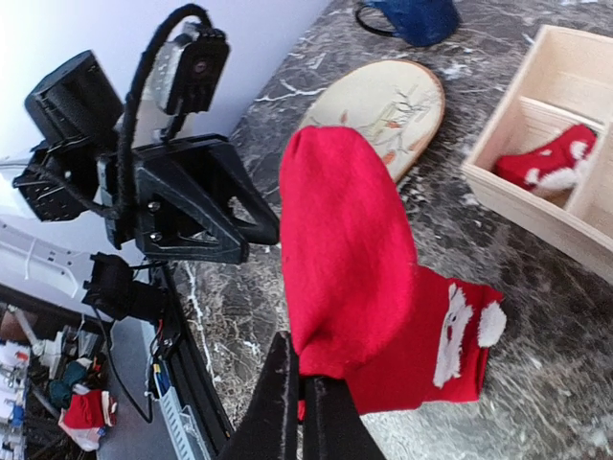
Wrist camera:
- camera depth of the point at (193, 255): 18 cm
- the point at (489, 402) camera distance: 17 cm
- the point at (537, 198) depth estimate: 16 cm
- camera-to-point at (365, 266) distance: 7 cm
- depth diff the point at (58, 342) - the point at (60, 258): 67 cm
